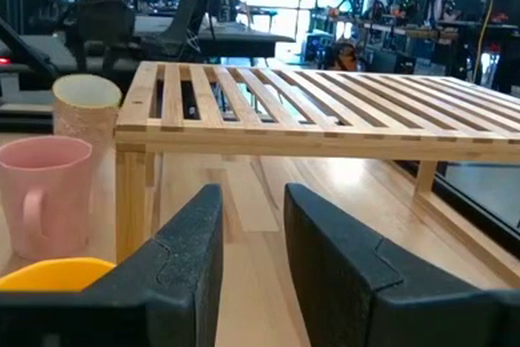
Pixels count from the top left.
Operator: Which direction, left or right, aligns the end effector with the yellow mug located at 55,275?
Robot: Left.
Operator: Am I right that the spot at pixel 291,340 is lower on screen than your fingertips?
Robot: Yes.
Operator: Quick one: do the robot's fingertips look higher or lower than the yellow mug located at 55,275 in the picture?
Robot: Higher.
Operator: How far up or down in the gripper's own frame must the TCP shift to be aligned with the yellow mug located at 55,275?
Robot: Down: 4.5 inches.
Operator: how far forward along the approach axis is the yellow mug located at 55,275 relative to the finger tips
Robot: 4.3 inches.
